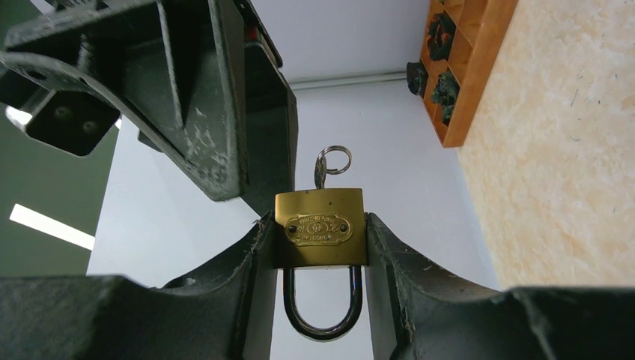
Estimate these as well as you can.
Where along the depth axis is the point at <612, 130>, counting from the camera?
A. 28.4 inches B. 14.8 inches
B.
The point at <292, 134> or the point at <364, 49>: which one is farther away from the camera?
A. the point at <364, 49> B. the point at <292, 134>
A.
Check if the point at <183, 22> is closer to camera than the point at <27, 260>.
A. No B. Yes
B.
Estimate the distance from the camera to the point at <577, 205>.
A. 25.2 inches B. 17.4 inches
B.
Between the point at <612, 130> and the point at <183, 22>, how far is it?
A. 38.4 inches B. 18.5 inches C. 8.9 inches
B.
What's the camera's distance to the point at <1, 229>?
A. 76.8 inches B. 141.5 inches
A.
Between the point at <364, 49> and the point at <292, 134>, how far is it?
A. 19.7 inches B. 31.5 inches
B.
